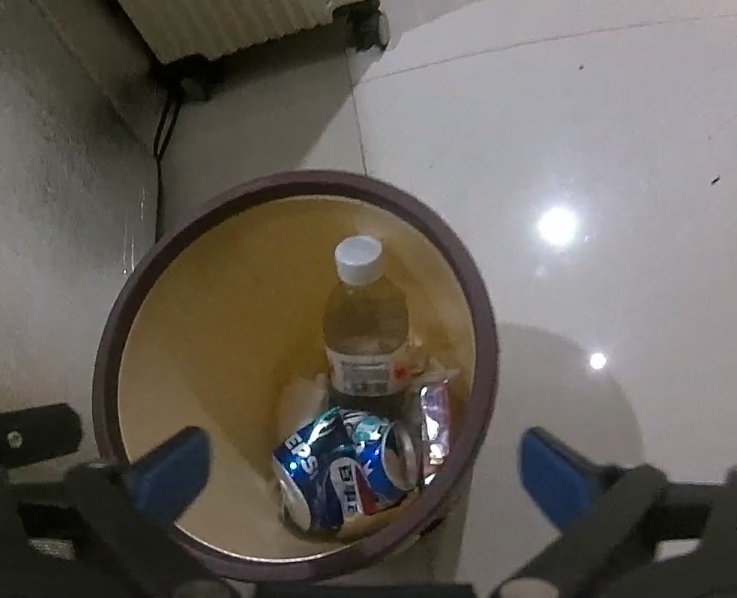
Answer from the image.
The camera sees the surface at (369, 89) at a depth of 72.9 cm.
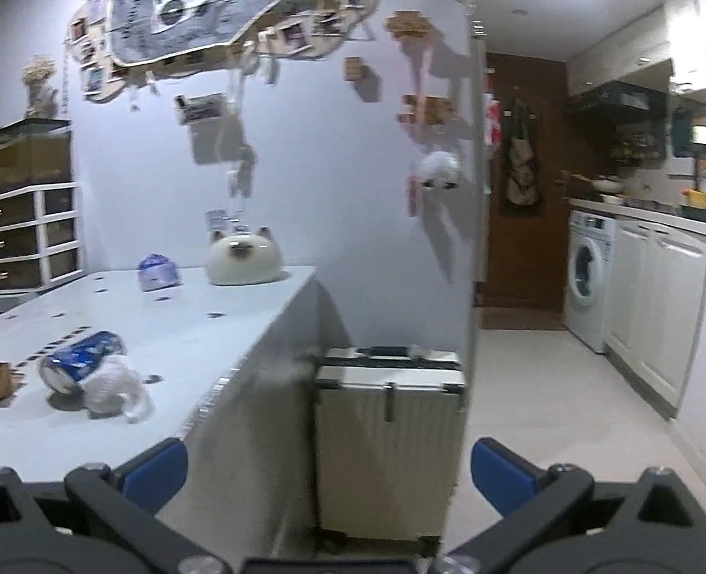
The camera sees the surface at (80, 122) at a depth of 108.9 cm.
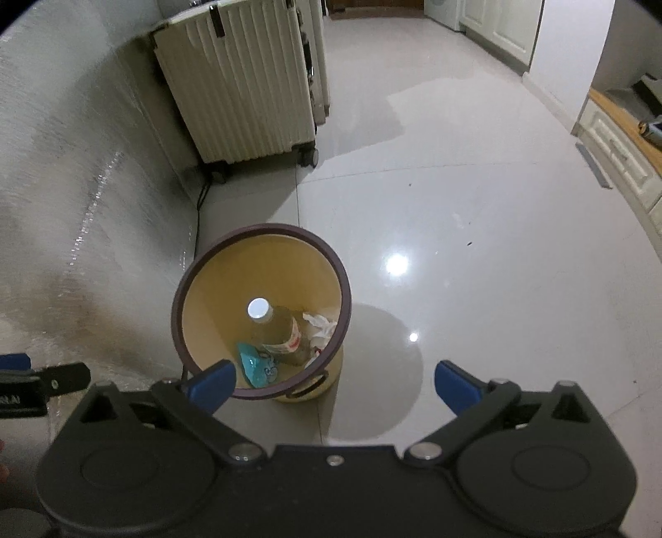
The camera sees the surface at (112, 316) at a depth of 38.9 cm.
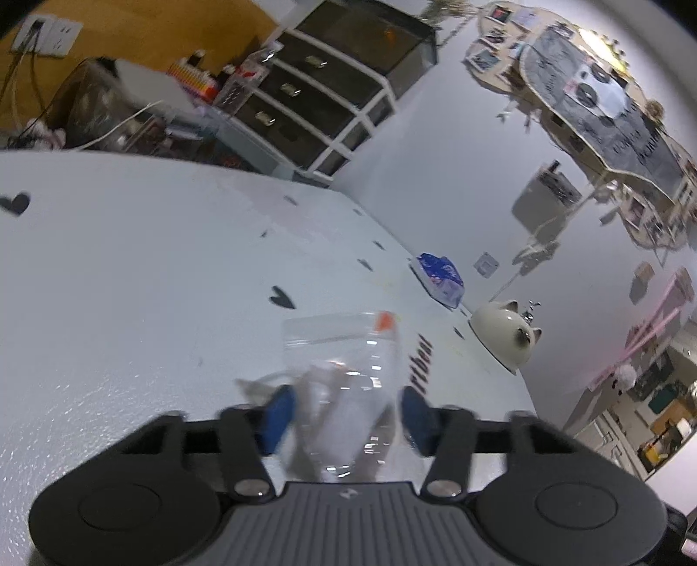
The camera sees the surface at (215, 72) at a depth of 73.8 cm.
